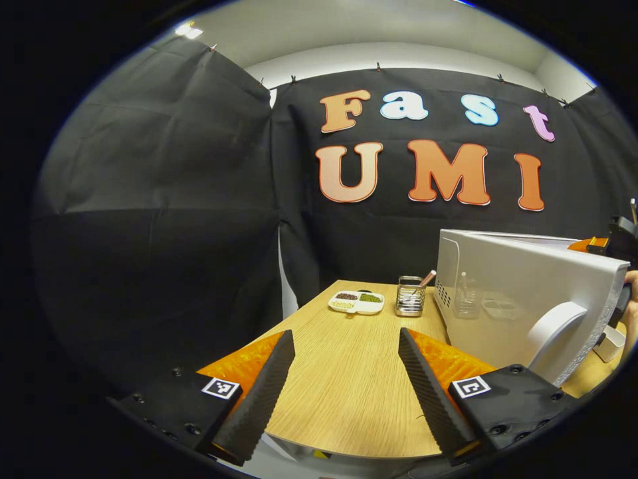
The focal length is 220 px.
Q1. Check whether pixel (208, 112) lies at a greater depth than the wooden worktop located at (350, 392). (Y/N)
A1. Y

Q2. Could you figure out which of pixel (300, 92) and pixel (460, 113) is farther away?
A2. pixel (300, 92)

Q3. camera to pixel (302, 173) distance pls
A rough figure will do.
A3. 106 cm

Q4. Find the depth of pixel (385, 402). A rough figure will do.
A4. 20 cm

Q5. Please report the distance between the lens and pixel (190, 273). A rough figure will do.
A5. 61 cm

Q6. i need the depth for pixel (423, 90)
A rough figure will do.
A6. 75 cm

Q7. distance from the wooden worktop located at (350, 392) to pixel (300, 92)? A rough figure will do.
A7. 153 cm

